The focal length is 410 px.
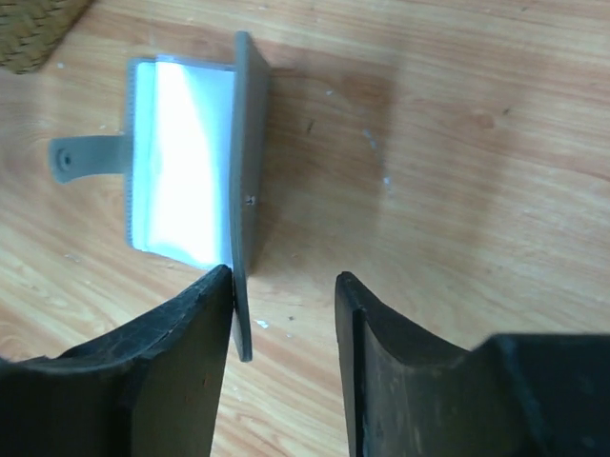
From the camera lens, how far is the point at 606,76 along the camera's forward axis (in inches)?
5.45

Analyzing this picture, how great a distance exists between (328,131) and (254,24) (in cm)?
6.1

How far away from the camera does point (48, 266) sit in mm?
280

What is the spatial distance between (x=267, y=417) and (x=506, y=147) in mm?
181

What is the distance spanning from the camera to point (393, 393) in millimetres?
66

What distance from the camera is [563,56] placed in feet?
0.466

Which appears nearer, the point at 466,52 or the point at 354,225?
the point at 466,52

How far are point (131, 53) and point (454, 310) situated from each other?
0.682ft

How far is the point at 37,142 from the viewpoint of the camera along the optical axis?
0.857 feet

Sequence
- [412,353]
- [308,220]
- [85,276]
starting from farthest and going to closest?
[85,276]
[308,220]
[412,353]

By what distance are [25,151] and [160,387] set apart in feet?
0.855

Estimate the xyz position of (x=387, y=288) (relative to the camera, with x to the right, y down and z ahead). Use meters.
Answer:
(0.037, 0.027, 0.184)

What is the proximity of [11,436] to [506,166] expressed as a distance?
163 millimetres

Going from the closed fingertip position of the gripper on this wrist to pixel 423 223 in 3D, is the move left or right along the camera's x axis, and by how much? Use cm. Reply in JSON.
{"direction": "right", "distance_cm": 5.8}

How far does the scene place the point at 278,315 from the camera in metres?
0.210

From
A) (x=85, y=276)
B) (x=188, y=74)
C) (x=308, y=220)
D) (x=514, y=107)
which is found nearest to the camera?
(x=514, y=107)

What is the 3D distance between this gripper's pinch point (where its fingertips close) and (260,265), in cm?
6.1

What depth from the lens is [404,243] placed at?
177mm

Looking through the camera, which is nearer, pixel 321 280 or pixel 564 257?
pixel 564 257

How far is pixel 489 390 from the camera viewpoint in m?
0.041

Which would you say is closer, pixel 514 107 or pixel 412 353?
pixel 412 353

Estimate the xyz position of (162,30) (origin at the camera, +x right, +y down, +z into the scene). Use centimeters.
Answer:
(-7.3, -10.1, 20.7)

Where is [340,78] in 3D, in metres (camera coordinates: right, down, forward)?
(0.015, -0.064, 0.175)

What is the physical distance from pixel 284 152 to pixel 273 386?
0.124 metres

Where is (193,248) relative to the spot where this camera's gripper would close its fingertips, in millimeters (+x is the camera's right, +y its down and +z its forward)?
(-45, -8, 44)

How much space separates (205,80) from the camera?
170mm

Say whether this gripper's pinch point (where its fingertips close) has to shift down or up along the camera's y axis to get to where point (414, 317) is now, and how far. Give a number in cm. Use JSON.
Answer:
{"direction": "down", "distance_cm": 2.2}
